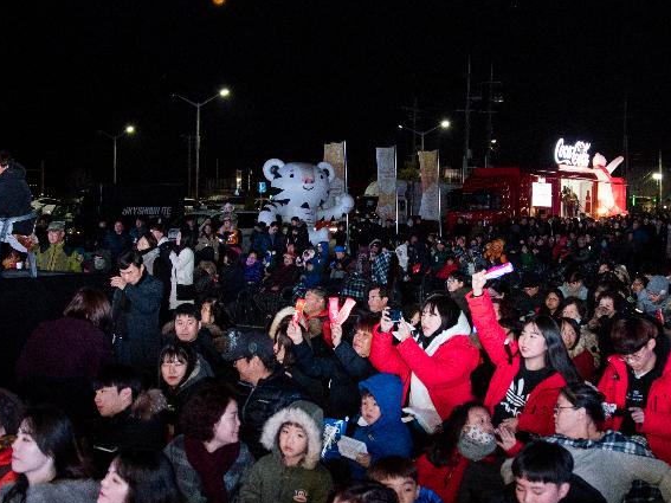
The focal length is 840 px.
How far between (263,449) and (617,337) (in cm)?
262

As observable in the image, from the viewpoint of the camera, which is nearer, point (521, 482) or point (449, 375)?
point (521, 482)

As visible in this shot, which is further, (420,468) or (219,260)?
(219,260)

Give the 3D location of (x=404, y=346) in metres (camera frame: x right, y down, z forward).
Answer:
(0.57, 0.77, 6.79)

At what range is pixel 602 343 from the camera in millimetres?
8778

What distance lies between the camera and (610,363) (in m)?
6.21

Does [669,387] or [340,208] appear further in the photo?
[340,208]

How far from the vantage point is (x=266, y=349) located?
21.0 feet

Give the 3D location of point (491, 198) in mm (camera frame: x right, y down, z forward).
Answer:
(6702, -2257, 35587)

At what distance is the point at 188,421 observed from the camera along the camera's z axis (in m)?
4.81

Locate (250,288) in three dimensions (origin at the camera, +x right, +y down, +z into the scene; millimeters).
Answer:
(-1434, 632, 14378)

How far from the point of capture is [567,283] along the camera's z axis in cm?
1117

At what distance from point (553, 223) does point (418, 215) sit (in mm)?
5421

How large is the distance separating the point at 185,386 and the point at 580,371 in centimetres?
353

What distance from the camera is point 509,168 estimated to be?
36.7 m

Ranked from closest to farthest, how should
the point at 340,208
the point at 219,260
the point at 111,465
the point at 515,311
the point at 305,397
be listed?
the point at 111,465 < the point at 305,397 < the point at 515,311 < the point at 219,260 < the point at 340,208

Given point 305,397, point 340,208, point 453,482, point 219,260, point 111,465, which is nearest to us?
point 111,465

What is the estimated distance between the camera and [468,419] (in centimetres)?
512

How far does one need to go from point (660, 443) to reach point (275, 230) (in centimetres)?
1608

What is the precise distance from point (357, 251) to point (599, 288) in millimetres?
7804

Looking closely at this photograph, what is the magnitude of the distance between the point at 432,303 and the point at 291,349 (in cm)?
119

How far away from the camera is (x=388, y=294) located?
411 inches

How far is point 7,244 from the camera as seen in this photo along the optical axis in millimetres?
10045
